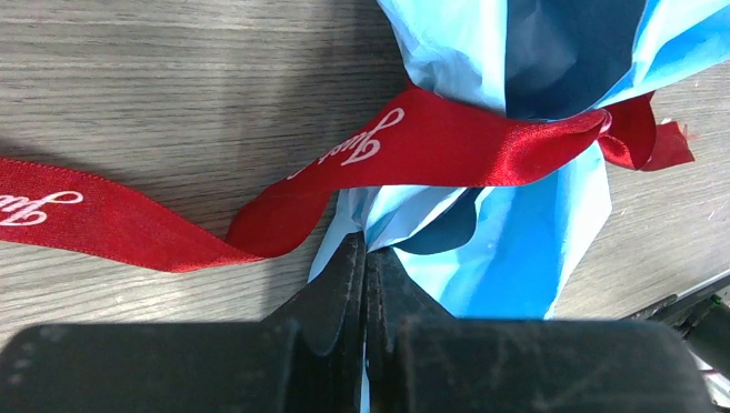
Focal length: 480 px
<question>Estimate how far from the lens the dark red ribbon at (436,144) is.</question>
<answer>Roughly 11.5 centimetres.</answer>
<question>What is the depth separation between point (149,42) and point (299,234), the farther of the two?</question>
<answer>3.3 centimetres more distance.</answer>
<question>point (163,10) further from lens than point (177,271)</question>
<answer>No.</answer>
